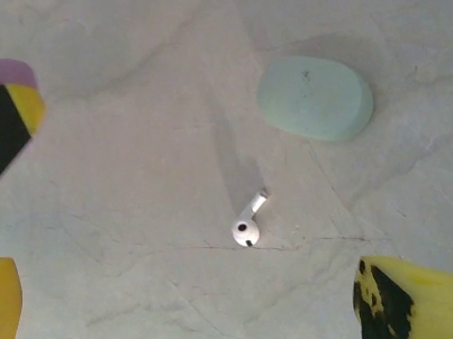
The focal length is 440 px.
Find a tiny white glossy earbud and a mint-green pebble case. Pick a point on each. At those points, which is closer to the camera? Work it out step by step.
Tiny white glossy earbud: pixel (246, 226), depth ≈ 24.7 cm
Mint-green pebble case: pixel (316, 97), depth ≈ 22.0 cm
Compare the depths: 22.0 < 24.7
Closer: mint-green pebble case
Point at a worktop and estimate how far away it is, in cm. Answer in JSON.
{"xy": [163, 11], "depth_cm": 34.6}
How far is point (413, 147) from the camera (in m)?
0.21
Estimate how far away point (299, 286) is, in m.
0.24
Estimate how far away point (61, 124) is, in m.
0.42
